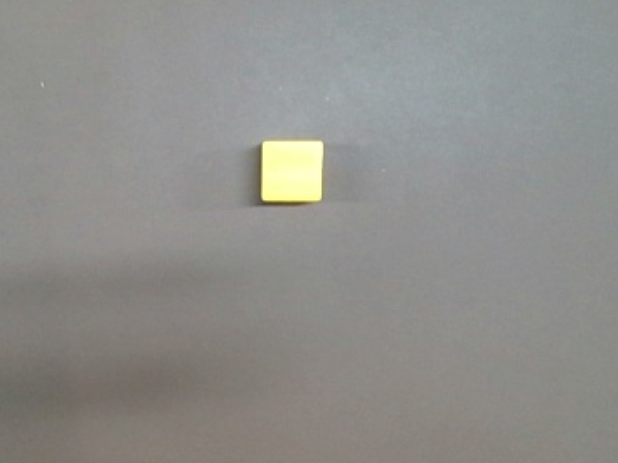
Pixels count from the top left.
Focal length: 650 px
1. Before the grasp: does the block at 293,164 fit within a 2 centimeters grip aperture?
Nope.
